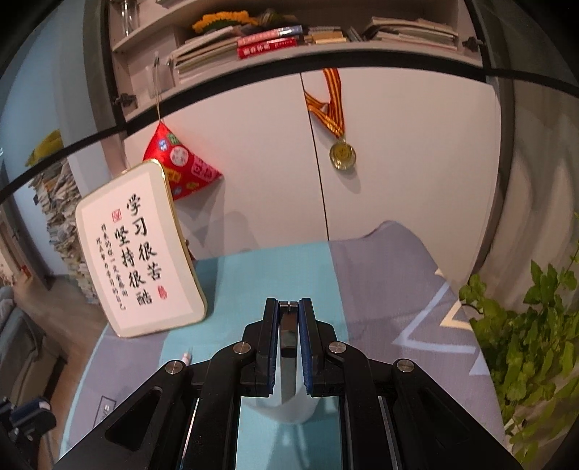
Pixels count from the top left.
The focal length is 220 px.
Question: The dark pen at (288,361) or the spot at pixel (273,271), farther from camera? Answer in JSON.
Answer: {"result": "spot at pixel (273,271)"}

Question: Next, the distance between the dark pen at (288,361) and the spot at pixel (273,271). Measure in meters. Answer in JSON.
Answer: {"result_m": 0.240}

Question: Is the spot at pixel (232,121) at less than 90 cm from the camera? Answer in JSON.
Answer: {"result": true}

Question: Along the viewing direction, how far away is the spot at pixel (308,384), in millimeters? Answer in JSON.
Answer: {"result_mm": 69}

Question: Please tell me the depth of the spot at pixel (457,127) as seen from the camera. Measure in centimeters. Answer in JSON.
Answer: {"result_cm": 36.2}

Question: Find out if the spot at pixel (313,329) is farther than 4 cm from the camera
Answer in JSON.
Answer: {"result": true}

